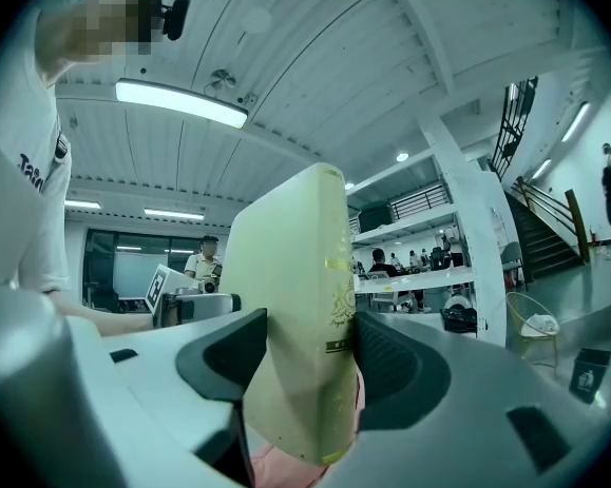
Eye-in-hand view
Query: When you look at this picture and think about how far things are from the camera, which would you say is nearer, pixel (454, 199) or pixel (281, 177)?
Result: Pixel (454, 199)
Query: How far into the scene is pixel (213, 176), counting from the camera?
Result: About 2.31 m
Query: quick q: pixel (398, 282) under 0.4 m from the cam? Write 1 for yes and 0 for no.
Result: 0
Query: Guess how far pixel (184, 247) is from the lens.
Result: About 3.99 m
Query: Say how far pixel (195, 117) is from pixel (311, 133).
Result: About 1.35 m
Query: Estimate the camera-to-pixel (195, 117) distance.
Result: About 1.10 m
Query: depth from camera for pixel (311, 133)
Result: About 1.77 m
